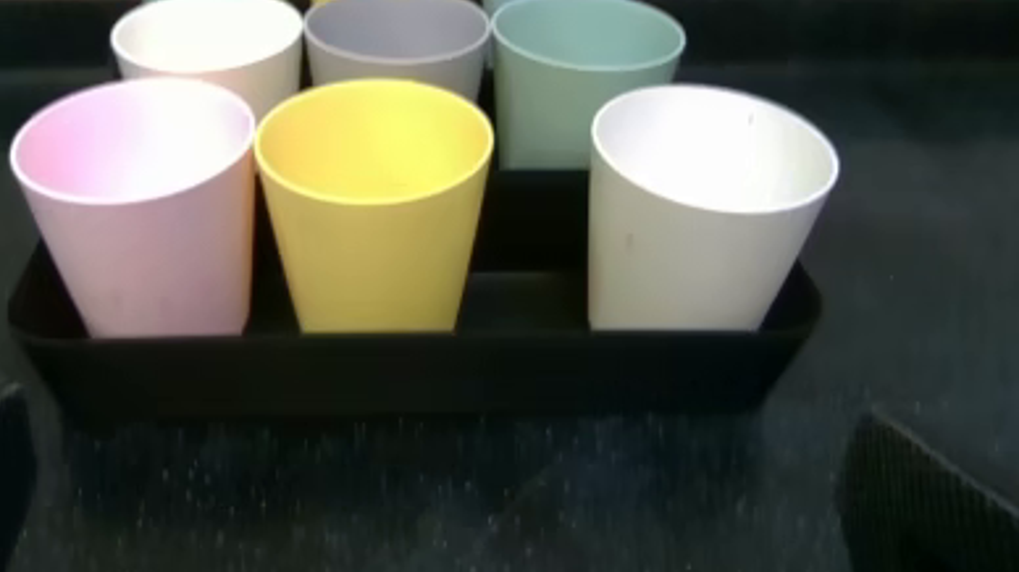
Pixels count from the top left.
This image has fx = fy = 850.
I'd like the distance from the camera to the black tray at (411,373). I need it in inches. 10.7 inches
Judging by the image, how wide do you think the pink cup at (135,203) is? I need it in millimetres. 65 millimetres
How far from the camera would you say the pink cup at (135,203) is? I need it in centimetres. 23.5 centimetres
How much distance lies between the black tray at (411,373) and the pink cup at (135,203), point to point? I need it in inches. 4.0 inches
